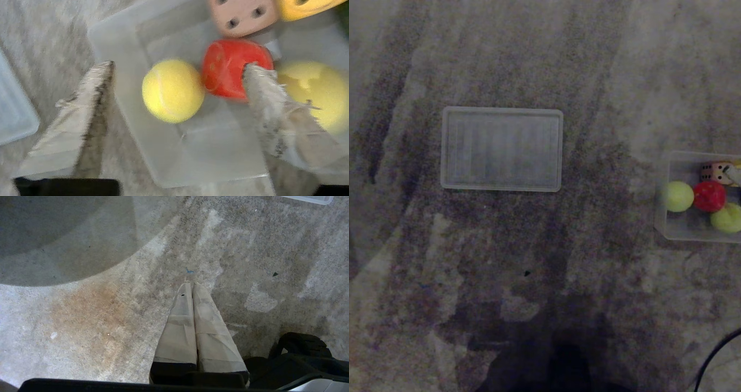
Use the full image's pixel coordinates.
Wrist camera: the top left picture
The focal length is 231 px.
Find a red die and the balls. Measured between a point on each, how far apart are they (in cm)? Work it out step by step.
Red die: pixel (229, 64), depth ≈ 20.9 cm
Balls: pixel (172, 90), depth ≈ 22.6 cm
Difference across the image ≈ 5.7 cm
Depth difference = 22.6 − 20.9 = 1.7 cm
Distance = √(difference across the image² + depth difference²) = √(5.7² + 1.7²) = 5.9 cm
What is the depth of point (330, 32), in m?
0.214
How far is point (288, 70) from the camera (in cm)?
19.2
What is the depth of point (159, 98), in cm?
23.3
